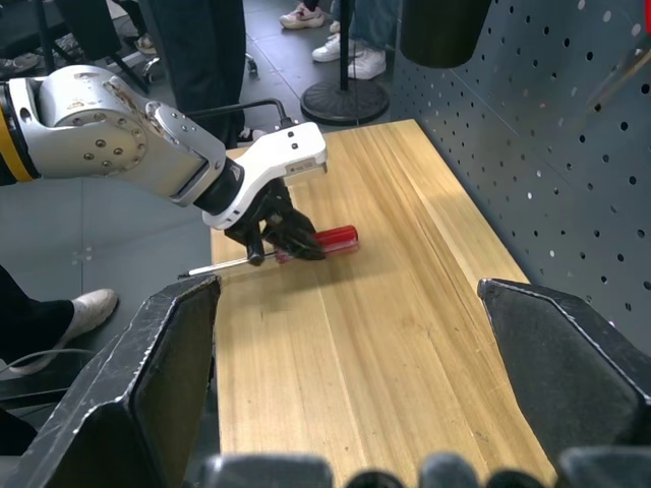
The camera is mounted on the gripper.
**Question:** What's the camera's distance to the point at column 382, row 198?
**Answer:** About 46.5 cm

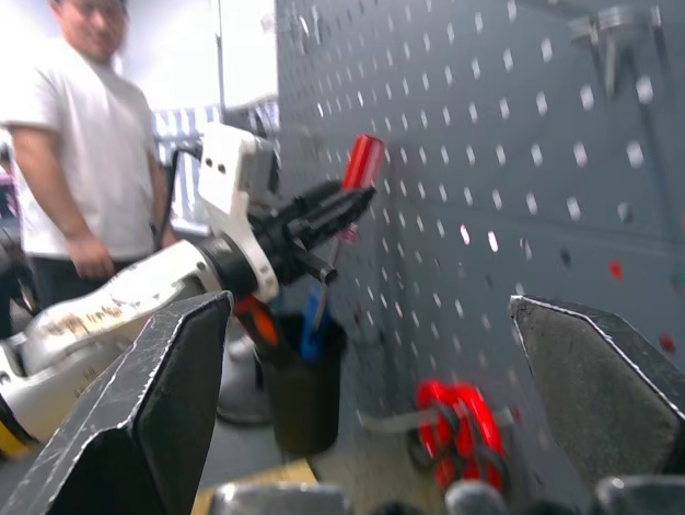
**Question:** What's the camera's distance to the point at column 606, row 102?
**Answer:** About 18.1 cm

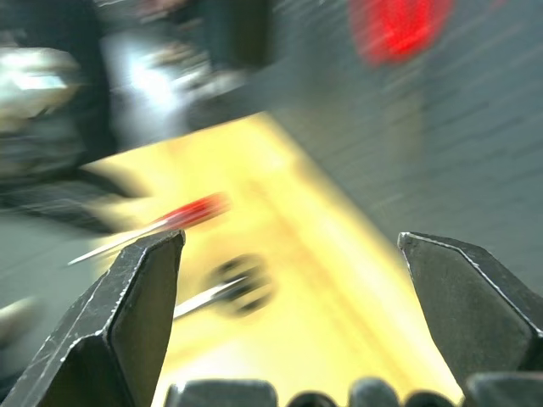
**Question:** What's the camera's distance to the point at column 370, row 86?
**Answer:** About 32.2 cm

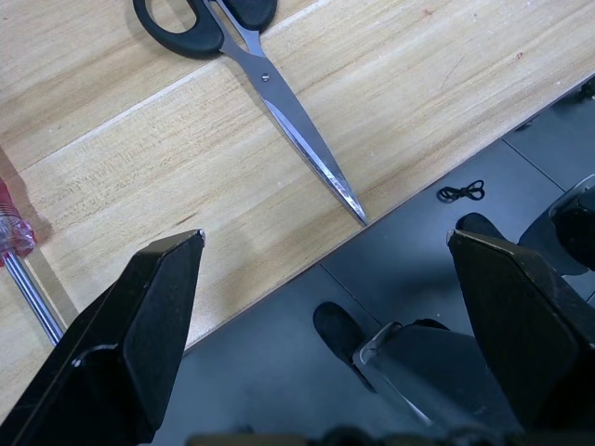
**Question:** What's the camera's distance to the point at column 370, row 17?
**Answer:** About 19.8 cm

